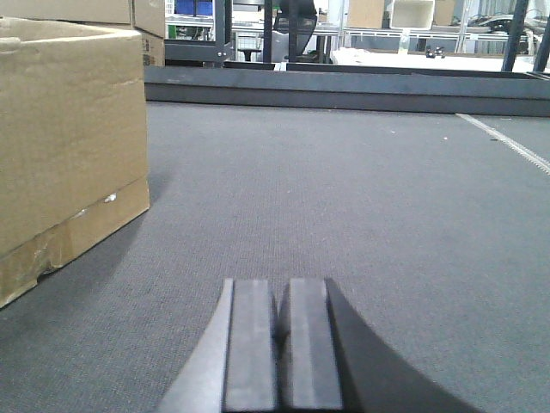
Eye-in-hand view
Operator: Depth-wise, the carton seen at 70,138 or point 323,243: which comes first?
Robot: carton seen at 70,138
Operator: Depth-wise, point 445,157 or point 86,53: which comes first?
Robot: point 86,53
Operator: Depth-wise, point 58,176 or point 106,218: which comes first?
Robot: point 58,176
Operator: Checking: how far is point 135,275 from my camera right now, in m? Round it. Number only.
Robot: 0.38
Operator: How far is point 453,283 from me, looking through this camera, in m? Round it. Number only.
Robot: 0.38
